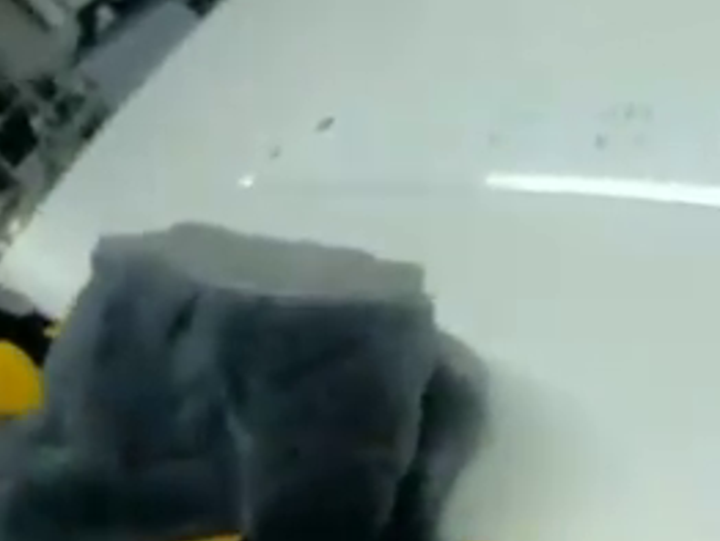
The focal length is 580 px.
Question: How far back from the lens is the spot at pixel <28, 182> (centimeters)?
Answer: I'd say 458.0 centimeters.

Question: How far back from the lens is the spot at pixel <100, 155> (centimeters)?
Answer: I'd say 59.3 centimeters.

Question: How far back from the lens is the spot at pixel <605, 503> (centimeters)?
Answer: I'd say 11.2 centimeters.

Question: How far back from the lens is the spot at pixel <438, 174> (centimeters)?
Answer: I'd say 22.0 centimeters.

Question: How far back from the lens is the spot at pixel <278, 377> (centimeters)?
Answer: I'd say 11.6 centimeters.

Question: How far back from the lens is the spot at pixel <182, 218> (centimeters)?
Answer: I'd say 33.5 centimeters.

